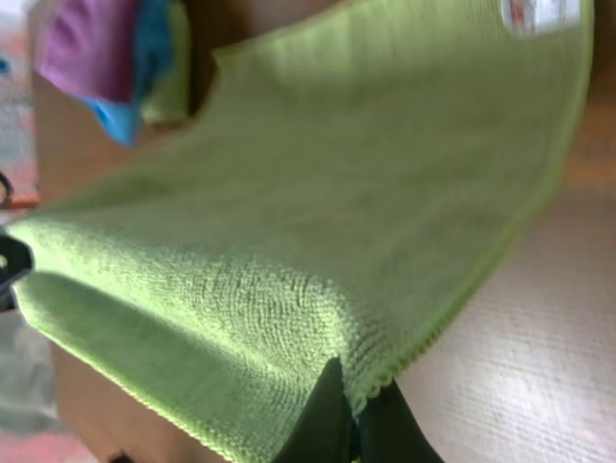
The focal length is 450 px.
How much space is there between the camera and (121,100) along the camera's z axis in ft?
1.399

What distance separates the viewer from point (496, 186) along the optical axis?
0.192 meters

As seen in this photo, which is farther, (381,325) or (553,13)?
(553,13)

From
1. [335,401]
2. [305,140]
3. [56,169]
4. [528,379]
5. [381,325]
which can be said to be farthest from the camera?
[56,169]

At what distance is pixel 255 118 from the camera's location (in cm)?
35.0

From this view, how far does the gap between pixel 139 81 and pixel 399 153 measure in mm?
295

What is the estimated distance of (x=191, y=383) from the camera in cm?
15.7

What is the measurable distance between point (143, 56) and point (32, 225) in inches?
8.43

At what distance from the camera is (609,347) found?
0.640ft

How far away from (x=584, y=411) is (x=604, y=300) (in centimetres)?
5.7

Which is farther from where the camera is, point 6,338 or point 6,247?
point 6,338

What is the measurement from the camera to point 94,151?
2.128 feet

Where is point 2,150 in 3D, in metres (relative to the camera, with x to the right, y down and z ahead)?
(-0.711, -0.190, 1.105)

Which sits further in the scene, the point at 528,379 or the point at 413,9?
the point at 413,9

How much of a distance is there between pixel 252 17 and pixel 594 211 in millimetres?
293

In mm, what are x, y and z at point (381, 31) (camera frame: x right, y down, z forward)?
(45, -121, 266)

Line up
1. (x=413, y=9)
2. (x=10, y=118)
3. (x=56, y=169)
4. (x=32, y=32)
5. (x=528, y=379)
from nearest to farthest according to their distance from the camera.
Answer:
(x=528, y=379), (x=413, y=9), (x=56, y=169), (x=32, y=32), (x=10, y=118)

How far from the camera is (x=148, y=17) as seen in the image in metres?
0.411

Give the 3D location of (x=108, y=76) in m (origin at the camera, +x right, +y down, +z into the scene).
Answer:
(-0.176, -0.138, 0.413)

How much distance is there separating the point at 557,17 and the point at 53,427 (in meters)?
1.410

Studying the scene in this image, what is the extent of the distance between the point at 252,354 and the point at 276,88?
0.828 feet

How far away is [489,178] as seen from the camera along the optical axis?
19.7 centimetres

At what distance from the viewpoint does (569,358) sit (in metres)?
0.209
